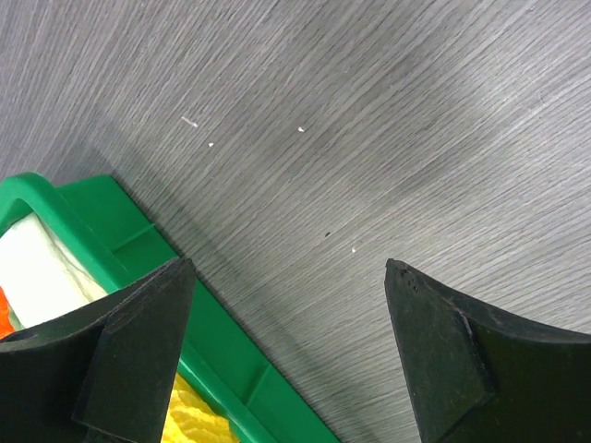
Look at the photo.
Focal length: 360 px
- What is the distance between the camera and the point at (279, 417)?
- 0.235 m
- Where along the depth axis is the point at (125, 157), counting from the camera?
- 0.234 m
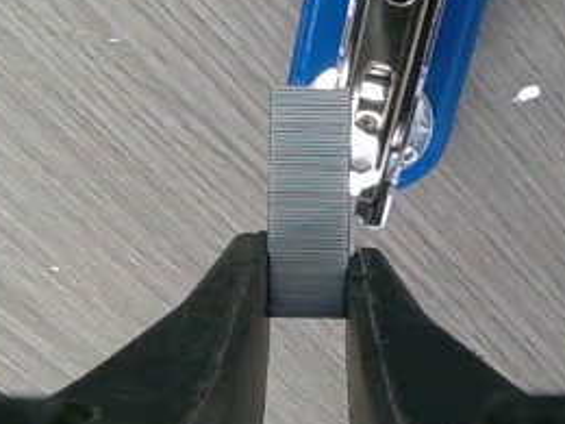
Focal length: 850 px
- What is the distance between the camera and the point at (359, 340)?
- 0.100 m
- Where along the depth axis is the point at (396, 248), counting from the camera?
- 0.211 m
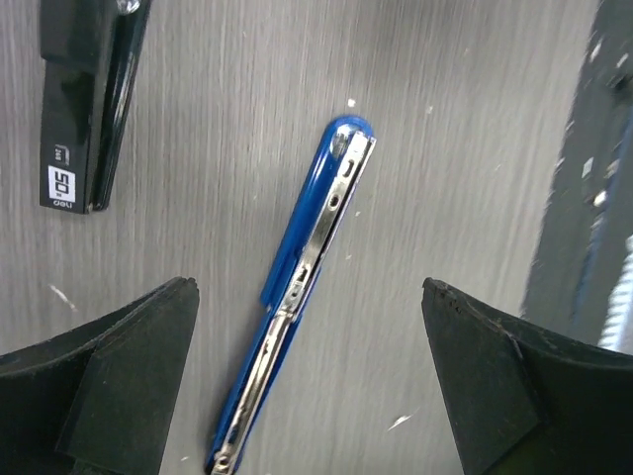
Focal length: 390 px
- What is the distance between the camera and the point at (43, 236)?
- 0.250 m
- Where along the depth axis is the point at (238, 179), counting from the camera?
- 0.271 m
